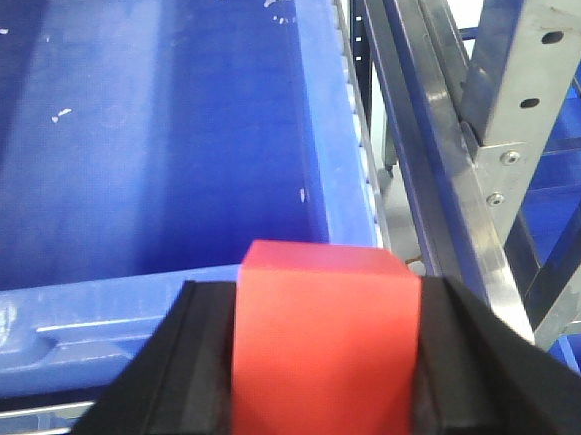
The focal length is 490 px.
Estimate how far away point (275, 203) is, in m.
0.38
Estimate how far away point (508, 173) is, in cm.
37.6
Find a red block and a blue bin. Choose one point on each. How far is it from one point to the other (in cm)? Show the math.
Red block: at (328, 314), depth ≈ 9.0 cm
Blue bin: at (179, 124), depth ≈ 41.9 cm
Offset across the image ≈ 13.9 cm
Depth offset = 41.9 - 9.0 = 32.9 cm
Total distance = sqrt(offset across the image^2 + depth offset^2) = sqrt(13.9^2 + 32.9^2) = 35.7 cm
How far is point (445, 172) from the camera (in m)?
0.37
